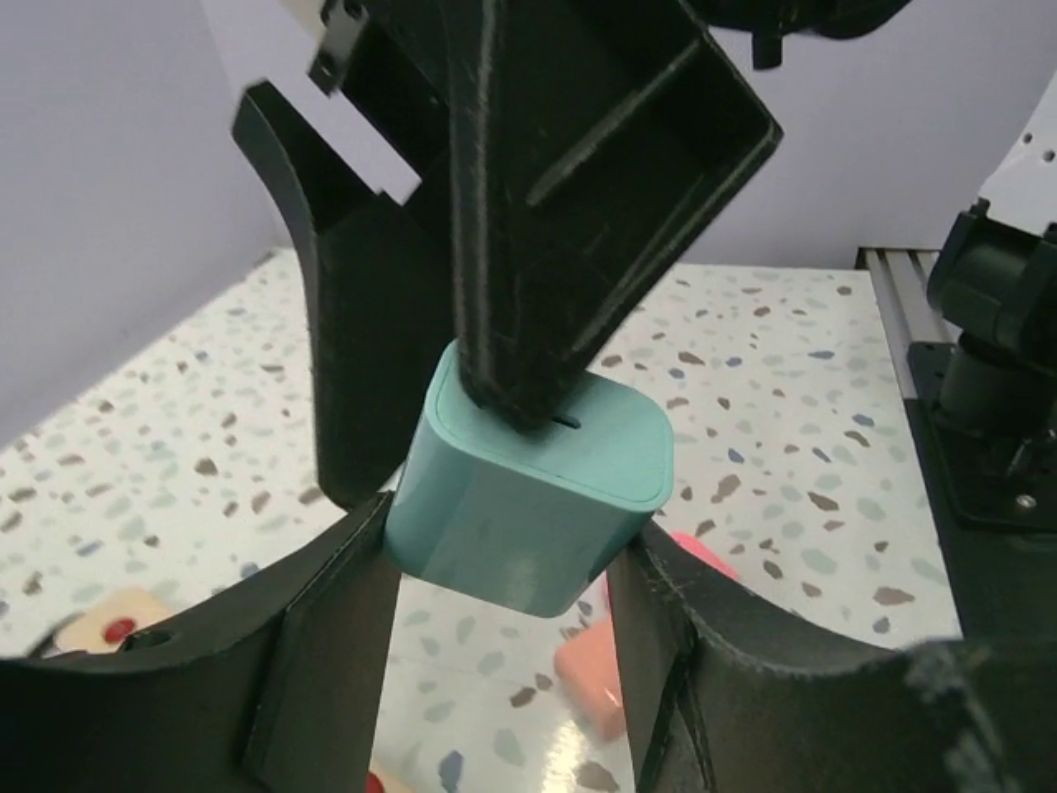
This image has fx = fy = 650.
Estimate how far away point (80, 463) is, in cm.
51.3
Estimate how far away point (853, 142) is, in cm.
62.8
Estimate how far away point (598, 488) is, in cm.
10.2
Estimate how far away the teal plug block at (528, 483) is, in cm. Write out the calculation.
True span ≈ 4.0 cm
Edges: (411, 446), (644, 521)
Span in the image = √((644 - 411)² + (521 - 446)²) = 245 px
Distance = focal length · true span / span in the image = 650 · 4.0 / 245 = 10.6 cm
